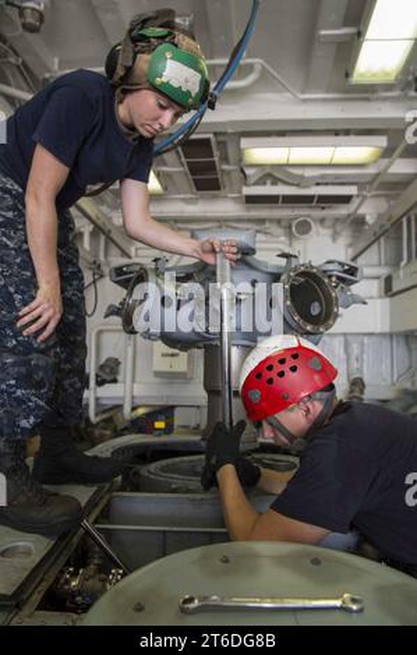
farther from lens, the metal wrench near (x=269, y=604) or the vertical metal rod near (x=225, y=336): The vertical metal rod.
camera range to the boot near (x=70, y=461): 2.0 m.
viewer distance to the red hard hat: 1.6 m.
Distance (the vertical metal rod near (x=225, y=336), the black work glove near (x=221, y=450)): 0.3 m.
point (x=177, y=541) observed depth: 1.8 m.
dist the boot near (x=70, y=461) to the metal wrench near (x=269, y=604): 1.0 m.
the black work glove near (x=221, y=450) distance from lens: 1.8 m.
